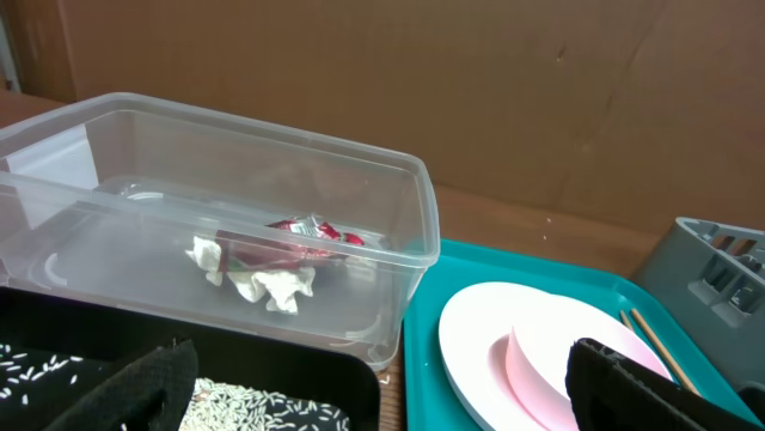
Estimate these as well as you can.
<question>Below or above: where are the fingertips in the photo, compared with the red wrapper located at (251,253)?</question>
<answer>below</answer>
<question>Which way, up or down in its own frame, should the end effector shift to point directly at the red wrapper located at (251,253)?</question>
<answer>down</answer>
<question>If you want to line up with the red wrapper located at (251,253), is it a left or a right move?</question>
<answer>left</answer>
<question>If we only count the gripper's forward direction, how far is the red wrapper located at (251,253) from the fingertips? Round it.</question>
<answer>approx. 6 inches</answer>
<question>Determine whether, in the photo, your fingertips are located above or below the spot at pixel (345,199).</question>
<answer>below</answer>
